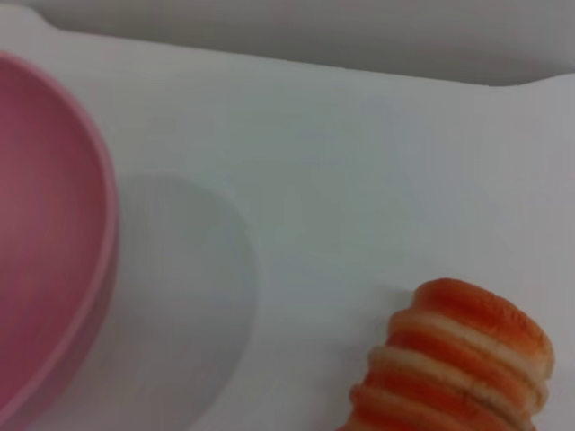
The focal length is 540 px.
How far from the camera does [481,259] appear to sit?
0.850 ft

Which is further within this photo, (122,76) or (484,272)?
(122,76)

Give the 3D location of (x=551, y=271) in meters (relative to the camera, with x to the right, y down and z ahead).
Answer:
(0.118, 0.025, 0.253)

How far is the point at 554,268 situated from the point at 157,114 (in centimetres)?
23.8

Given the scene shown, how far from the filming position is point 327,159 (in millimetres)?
305

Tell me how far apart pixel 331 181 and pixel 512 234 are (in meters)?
0.094

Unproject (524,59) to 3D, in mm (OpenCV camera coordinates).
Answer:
(139, -95, 331)

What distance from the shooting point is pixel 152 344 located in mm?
246

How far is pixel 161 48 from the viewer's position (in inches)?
14.97

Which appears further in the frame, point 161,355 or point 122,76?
point 122,76

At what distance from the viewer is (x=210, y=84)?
1.156 ft

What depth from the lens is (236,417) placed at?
0.224 m

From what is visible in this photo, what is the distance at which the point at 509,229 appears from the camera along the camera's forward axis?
26.8cm

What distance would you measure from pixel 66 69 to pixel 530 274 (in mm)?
316

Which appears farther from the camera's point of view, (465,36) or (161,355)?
(465,36)

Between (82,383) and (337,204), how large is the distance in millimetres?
147

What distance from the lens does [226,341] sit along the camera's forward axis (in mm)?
244

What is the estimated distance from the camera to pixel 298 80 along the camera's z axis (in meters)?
0.349

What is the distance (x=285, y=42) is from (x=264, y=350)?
22.4cm

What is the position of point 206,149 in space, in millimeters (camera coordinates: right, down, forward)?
(-51, -39, 317)

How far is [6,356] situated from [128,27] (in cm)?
26.4
